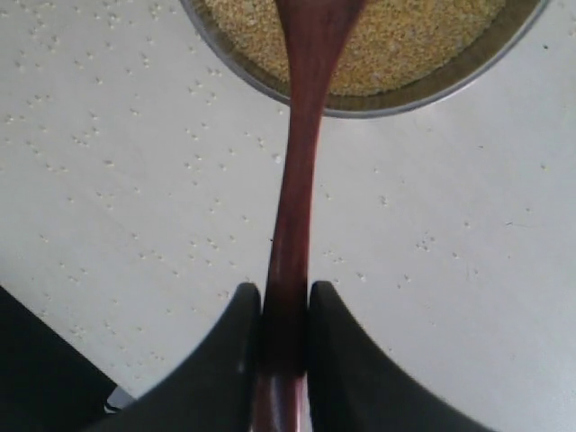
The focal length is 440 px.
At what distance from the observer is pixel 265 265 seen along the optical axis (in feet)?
0.852

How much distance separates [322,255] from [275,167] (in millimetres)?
58

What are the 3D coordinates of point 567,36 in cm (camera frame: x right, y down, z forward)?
(13.2, -7.7, 21.0)

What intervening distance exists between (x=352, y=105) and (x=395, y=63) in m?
0.026

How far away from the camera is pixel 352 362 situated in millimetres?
80

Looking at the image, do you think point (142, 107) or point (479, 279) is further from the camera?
point (479, 279)

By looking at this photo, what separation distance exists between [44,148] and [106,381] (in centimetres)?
15.7

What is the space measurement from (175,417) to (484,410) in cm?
28.4

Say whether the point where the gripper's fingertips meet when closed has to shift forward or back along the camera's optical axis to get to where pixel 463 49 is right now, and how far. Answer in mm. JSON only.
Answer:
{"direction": "forward", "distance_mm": 53}

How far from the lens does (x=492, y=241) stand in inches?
9.72

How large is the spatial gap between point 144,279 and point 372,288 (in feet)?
0.445

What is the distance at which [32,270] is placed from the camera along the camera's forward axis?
0.269 m

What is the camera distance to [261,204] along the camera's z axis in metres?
0.247

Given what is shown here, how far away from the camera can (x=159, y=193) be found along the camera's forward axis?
24.8 cm

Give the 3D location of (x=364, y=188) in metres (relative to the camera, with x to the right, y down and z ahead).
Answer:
(0.042, -0.006, 0.240)

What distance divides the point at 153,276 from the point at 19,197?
8.7 cm

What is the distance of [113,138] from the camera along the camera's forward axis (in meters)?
0.238

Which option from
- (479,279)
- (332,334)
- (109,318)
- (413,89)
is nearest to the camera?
(332,334)

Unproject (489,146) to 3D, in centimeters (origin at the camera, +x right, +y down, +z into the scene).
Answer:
(10.4, -2.7, 22.9)

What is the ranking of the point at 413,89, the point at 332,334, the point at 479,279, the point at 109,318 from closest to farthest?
the point at 332,334, the point at 413,89, the point at 479,279, the point at 109,318

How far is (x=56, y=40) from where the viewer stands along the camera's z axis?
223mm

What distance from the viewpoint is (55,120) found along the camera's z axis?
23.7 cm

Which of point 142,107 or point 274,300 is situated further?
point 142,107

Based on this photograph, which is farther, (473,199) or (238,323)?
(473,199)

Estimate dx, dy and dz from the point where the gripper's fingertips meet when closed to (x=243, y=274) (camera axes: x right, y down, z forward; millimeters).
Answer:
(-25, 13, 142)

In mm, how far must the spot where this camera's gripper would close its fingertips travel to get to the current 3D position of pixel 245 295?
19

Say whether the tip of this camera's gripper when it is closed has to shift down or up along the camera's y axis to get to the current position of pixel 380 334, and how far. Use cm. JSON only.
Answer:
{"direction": "down", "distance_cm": 5.0}
